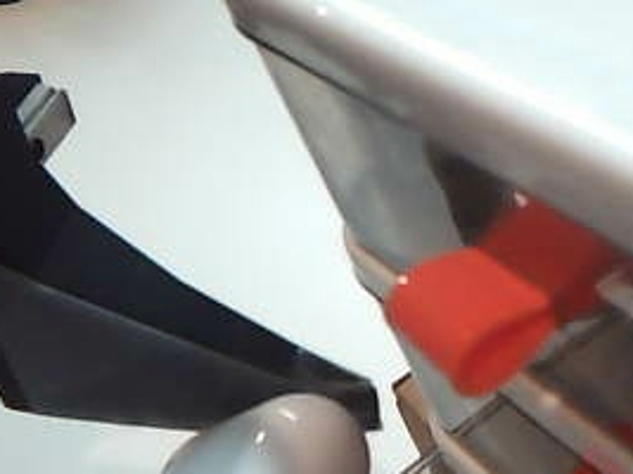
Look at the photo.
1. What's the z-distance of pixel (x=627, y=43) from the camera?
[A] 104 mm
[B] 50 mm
A
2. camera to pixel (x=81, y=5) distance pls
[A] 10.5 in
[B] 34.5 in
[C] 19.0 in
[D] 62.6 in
B
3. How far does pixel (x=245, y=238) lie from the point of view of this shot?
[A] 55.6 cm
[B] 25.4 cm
A
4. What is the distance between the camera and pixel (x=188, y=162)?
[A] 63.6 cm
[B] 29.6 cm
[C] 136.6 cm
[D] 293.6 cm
A
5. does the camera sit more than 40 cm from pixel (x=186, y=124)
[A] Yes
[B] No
A
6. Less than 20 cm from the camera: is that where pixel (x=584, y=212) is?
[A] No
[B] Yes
B
